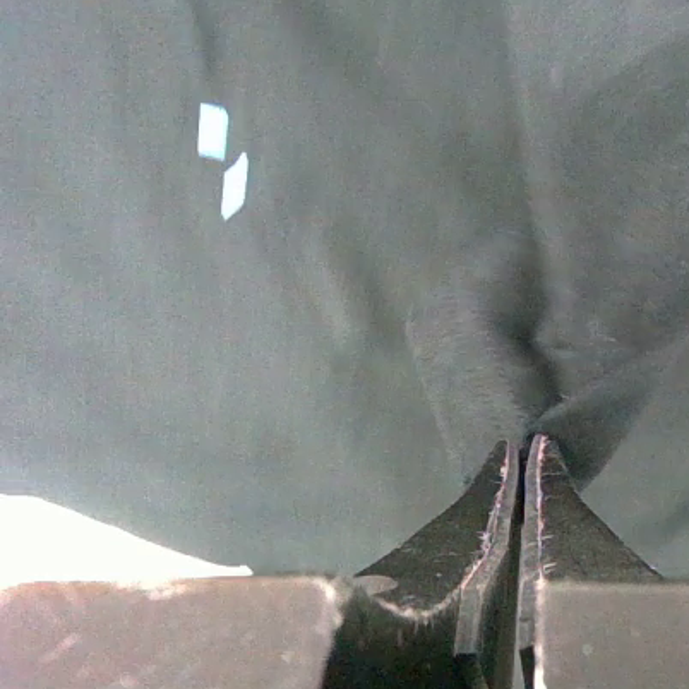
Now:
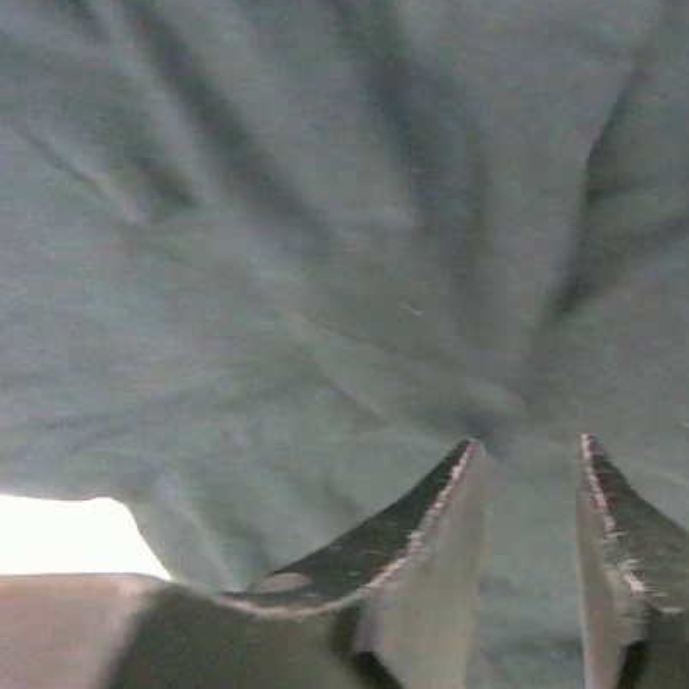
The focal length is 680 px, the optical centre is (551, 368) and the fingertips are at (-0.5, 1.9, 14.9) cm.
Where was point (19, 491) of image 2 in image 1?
[177, 546]
